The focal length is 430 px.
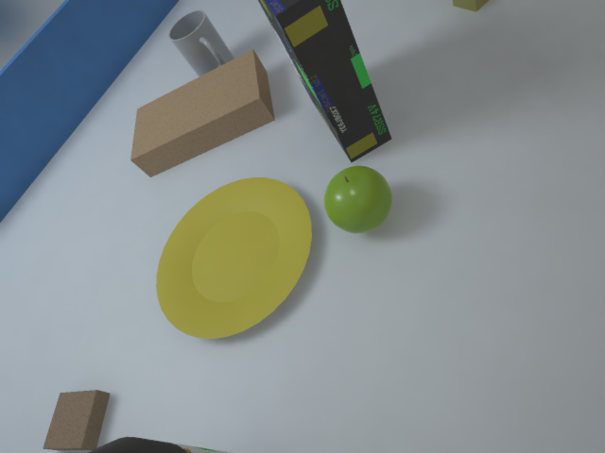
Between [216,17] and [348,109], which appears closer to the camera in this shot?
[348,109]

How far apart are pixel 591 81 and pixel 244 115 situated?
45.6 centimetres

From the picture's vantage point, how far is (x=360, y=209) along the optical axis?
1.487ft

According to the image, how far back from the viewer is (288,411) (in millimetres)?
436

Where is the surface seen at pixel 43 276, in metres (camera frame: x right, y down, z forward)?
(-0.439, 0.084, 0.725)

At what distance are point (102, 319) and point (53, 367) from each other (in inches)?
3.70

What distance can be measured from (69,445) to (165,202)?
35.6 centimetres

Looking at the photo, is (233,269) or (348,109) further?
(233,269)

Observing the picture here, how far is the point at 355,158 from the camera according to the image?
1.854 ft

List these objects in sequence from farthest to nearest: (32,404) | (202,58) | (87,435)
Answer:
(202,58) > (32,404) > (87,435)

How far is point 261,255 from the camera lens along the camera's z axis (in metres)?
0.549

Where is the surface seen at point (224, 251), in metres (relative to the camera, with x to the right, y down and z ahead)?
(-0.106, 0.034, 0.578)

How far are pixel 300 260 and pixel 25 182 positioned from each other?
713 mm

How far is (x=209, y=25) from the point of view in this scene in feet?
2.441

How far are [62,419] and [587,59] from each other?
0.762 meters

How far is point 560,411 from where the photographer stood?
0.345 m

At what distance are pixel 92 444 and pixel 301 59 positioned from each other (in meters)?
0.499

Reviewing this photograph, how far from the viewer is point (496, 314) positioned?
0.401m

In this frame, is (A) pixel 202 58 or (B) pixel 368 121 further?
(A) pixel 202 58

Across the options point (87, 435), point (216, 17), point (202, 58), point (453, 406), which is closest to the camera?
point (453, 406)

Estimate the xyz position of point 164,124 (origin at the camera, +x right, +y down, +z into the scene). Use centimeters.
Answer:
(-23.2, -17.2, 71.6)

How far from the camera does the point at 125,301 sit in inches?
24.17

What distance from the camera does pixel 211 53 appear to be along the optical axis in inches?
29.96
